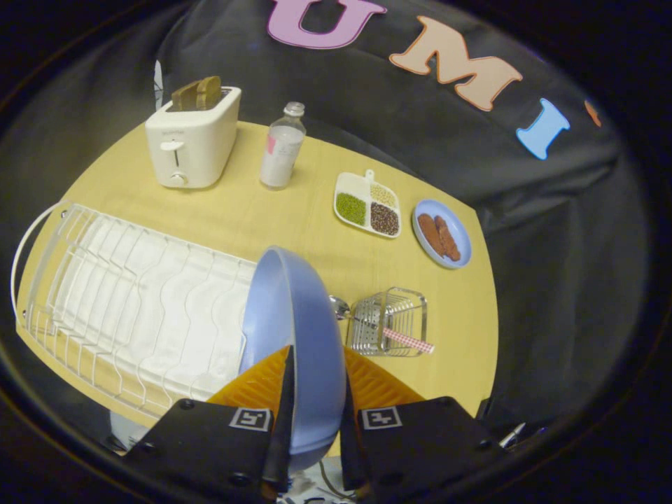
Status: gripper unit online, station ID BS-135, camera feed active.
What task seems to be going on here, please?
Handling a dish at a dish rack
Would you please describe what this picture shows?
A gripper holds a light blue dish over a yellow table with a white dish rack, a toaster, a bottle, a wire basket and some dishes of food, with dark fabric and colourful letters behind.
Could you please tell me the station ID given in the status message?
The station ID is BS-135.
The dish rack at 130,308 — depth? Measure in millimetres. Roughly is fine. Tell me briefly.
About 226mm from the camera.
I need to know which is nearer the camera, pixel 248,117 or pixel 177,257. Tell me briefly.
Pixel 177,257.
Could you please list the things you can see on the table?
I can see a toaster with bread, a bottle, a divided dish of seeds or grains, a plate of brown food, a wire basket, a white dish rack and a blue dish held by the gripper.
